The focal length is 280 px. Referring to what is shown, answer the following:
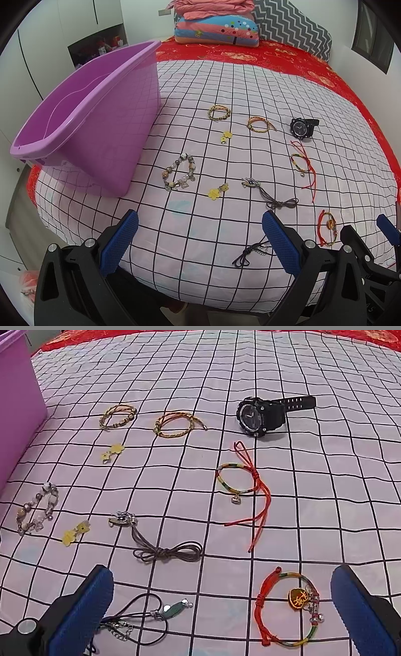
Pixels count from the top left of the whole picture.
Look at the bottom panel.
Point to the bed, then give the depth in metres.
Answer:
[400, 485], 0.291 metres

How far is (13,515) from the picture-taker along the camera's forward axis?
0.32 m

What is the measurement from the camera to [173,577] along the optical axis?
0.25 m

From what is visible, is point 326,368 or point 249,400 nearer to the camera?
point 249,400

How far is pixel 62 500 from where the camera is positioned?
12.92 inches

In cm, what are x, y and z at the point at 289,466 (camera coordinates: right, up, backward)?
(10.9, 3.3, -32.5)

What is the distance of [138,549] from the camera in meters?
0.27

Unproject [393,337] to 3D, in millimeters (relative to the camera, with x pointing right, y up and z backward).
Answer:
(692, 581, -702)

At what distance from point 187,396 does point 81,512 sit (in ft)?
0.85

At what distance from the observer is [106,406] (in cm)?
45.4

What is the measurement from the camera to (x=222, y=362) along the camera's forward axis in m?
0.54

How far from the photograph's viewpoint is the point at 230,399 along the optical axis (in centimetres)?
43.4

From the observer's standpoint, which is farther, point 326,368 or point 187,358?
point 187,358

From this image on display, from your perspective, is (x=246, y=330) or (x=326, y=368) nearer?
(x=326, y=368)

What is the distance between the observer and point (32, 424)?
41.4 centimetres

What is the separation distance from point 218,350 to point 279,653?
1.973 ft

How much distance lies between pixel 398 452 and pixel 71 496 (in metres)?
0.46

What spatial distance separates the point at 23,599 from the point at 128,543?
14.5cm
